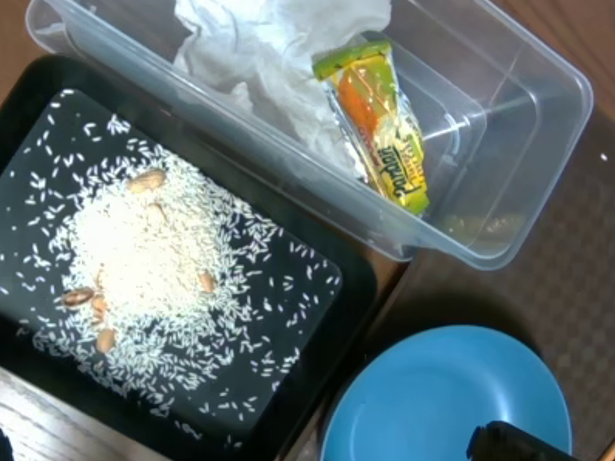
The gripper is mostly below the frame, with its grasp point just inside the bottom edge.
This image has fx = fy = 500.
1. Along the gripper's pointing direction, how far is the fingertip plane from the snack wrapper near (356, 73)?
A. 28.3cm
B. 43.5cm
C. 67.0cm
A
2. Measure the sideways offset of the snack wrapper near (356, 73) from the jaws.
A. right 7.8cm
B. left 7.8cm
A
